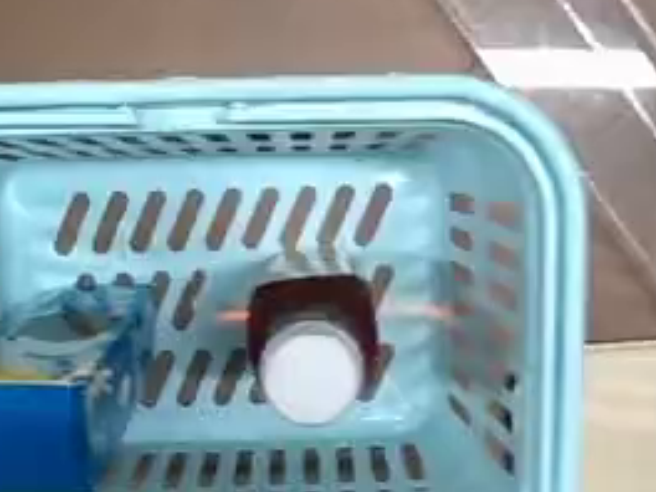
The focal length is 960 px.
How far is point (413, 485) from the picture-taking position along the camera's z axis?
1.652ft

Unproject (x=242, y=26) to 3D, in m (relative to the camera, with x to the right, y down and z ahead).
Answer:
(-0.048, -0.122, 0.556)

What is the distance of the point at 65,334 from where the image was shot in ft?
1.598

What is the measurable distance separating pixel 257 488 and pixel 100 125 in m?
0.219

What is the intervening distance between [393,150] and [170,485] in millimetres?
225

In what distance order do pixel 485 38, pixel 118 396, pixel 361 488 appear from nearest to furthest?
pixel 118 396
pixel 361 488
pixel 485 38

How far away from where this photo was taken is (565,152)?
38.8cm

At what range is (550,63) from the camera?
0.561 m

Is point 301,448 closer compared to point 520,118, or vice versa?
point 520,118

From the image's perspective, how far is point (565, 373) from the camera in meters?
0.399

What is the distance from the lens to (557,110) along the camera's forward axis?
0.564 meters

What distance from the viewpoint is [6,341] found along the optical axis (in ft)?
1.571

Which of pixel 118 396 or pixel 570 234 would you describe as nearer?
pixel 570 234

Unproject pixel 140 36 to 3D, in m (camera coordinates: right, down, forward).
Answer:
(-0.106, -0.117, 0.555)

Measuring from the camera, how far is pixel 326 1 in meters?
0.556

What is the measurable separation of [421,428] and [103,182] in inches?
9.23

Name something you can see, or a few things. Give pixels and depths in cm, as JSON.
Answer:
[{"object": "turquoise shopping basket", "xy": [192, 115], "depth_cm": 39.2}, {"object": "Oriental Leaf bottle", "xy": [311, 356], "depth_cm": 36.9}]

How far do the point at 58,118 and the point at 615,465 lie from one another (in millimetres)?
395
